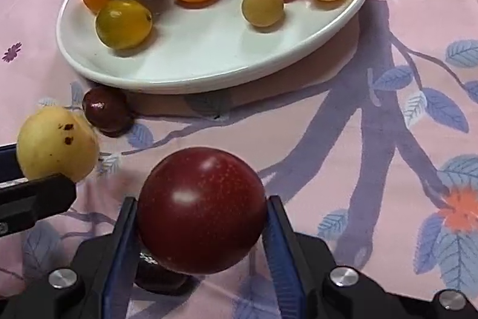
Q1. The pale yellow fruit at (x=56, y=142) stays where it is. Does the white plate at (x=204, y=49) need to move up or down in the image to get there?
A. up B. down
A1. B

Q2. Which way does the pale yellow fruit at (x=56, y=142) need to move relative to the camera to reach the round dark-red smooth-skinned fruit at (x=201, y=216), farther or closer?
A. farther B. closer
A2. B

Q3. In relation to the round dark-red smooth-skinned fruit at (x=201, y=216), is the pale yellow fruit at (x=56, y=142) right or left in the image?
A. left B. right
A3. A

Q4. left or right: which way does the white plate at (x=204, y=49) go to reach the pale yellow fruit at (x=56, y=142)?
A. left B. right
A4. A

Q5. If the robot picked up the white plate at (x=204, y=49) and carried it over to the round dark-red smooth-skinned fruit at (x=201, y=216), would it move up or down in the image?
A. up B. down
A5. B

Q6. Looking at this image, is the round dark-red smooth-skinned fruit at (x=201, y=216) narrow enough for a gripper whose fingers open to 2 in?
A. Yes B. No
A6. A

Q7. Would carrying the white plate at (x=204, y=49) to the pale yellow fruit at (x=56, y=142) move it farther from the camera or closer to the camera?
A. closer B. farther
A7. A

